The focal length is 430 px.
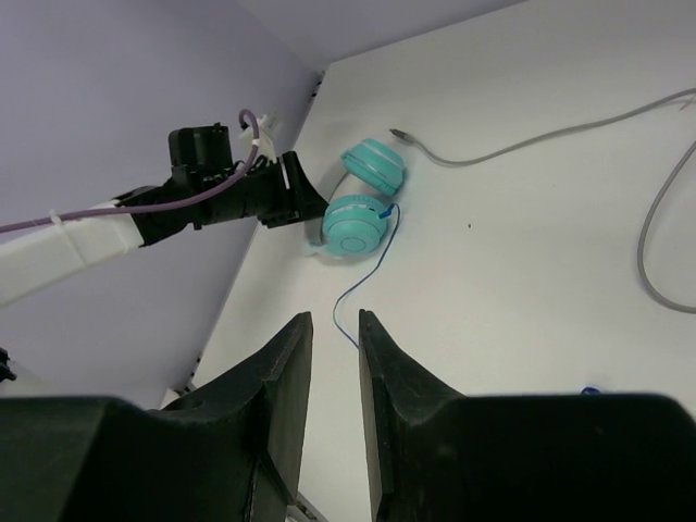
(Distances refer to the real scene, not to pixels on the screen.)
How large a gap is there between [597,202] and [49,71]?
783 millimetres

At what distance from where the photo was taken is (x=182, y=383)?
861 mm

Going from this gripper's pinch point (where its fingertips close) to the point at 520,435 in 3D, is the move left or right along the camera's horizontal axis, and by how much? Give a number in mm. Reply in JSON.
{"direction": "right", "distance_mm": 18}

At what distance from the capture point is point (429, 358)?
0.465m

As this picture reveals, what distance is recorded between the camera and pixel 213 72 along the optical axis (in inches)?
32.01

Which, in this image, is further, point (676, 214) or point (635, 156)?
point (635, 156)

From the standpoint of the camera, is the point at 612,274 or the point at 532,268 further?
the point at 532,268

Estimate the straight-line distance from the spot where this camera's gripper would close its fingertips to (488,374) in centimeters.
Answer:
31.0

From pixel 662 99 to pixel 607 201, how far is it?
105 mm

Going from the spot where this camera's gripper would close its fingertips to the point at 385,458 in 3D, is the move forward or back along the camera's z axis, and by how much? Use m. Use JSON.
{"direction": "back", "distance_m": 0.100}

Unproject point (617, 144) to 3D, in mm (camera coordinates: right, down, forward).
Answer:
(255, -115, 406)

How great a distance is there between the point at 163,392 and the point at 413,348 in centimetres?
58.9

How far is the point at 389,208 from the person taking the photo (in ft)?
1.888

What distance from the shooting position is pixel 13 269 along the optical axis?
0.418m

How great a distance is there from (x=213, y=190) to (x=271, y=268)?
27.2 cm

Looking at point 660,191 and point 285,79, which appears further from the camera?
point 285,79

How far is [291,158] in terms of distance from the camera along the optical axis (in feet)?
1.947

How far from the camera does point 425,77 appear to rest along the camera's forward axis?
2.122 ft

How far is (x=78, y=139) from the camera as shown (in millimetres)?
694

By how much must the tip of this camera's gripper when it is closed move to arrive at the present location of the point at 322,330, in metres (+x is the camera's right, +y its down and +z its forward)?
(-0.033, 0.073, 0.452)

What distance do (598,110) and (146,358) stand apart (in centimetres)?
81.7

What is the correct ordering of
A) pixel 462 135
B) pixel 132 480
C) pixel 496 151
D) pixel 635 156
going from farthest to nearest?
pixel 462 135 → pixel 496 151 → pixel 635 156 → pixel 132 480

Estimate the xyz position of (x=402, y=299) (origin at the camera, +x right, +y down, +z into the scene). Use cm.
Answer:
(6.4, 4.3, 52.2)

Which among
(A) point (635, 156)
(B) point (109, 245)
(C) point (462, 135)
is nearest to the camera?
(A) point (635, 156)

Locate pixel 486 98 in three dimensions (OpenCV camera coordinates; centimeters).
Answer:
(17.4, -21.1, 54.5)

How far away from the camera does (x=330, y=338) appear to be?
1.916 ft

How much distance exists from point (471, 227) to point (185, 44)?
63.4 cm
